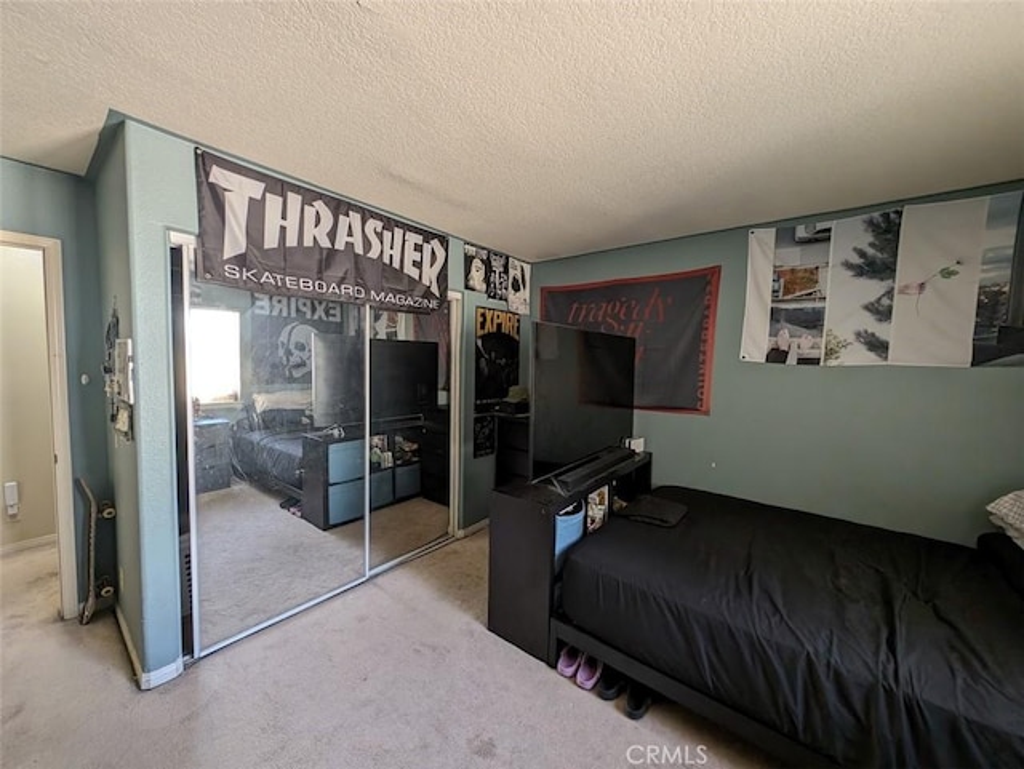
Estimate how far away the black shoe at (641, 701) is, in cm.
171.6
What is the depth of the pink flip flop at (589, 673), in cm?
185.6
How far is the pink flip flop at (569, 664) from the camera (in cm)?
194.7
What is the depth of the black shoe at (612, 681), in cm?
180.6
